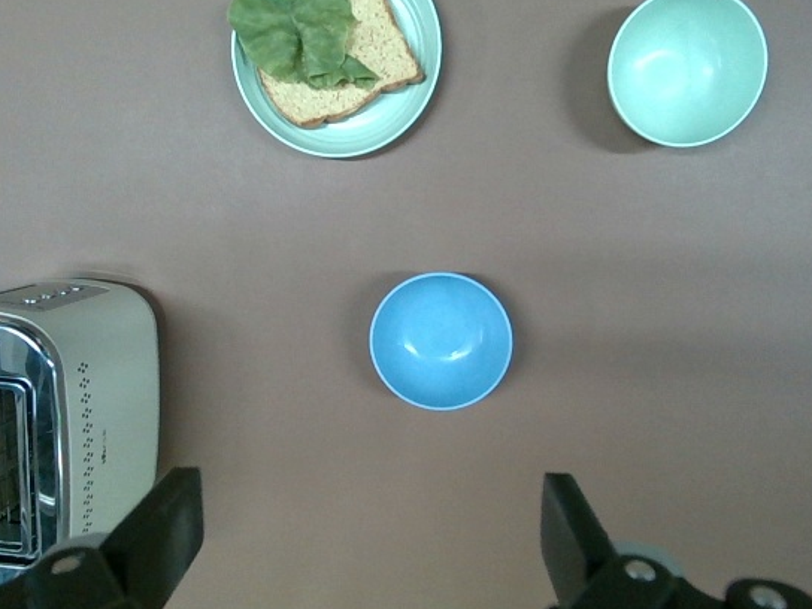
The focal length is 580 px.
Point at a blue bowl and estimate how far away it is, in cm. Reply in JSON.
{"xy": [442, 342], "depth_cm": 59.5}
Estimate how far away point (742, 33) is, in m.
0.50
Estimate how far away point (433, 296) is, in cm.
58.3
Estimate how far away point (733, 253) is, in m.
0.57
